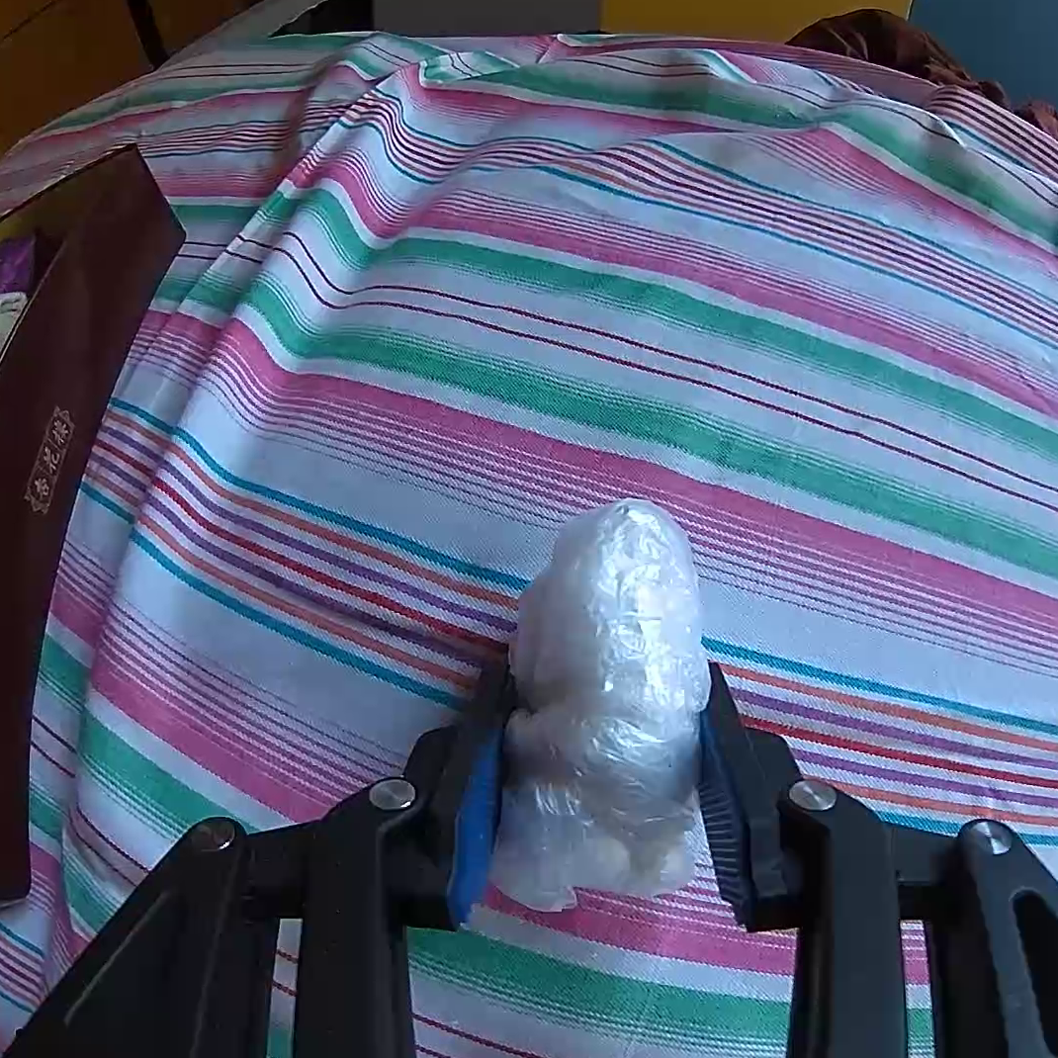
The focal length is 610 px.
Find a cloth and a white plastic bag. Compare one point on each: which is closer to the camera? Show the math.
Cloth: at (1016, 506), depth ≈ 15.3 cm
White plastic bag: at (610, 662), depth ≈ 9.6 cm
Comparison: 9.6 < 15.3
Answer: white plastic bag
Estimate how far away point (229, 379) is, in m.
0.15
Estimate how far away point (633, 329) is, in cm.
17.3
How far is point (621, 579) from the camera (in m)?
0.10
